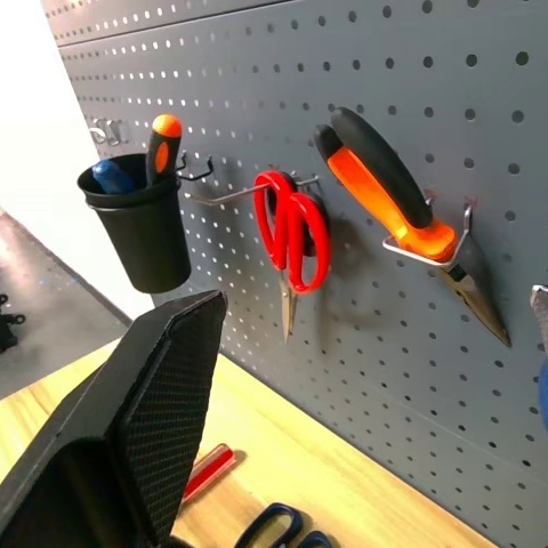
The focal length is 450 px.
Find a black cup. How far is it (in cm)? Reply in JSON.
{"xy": [143, 223], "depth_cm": 38.9}
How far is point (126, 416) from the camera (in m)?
0.061
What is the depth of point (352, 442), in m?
0.476
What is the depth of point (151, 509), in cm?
6.6
